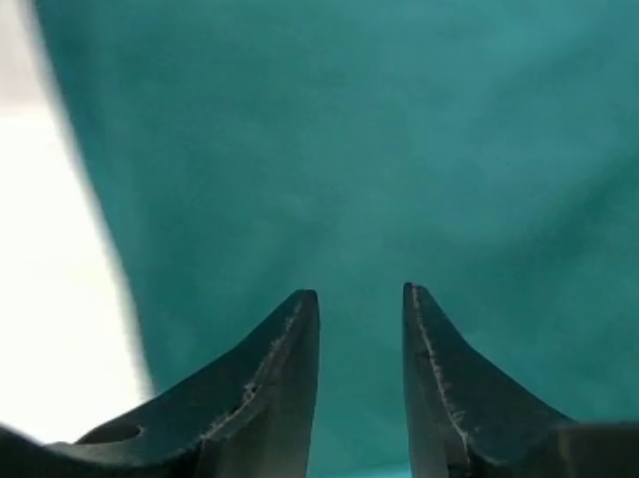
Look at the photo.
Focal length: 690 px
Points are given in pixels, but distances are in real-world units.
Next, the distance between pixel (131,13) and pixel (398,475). My estimate is 17.8 centimeters.
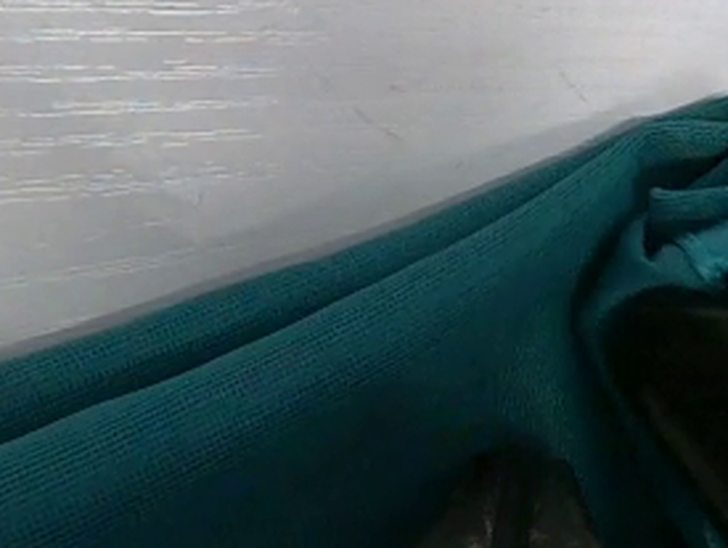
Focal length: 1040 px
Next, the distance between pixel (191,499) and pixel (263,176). My estimate is 3.7 centimeters.
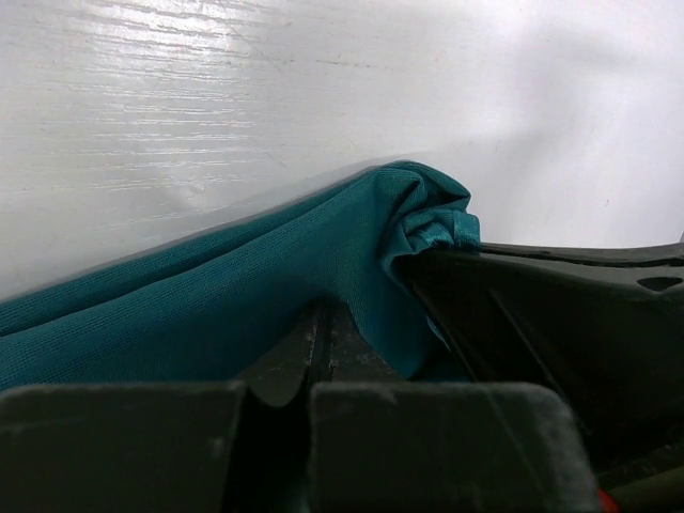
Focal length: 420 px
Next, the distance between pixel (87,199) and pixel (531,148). My estimate is 19.5 centimeters.
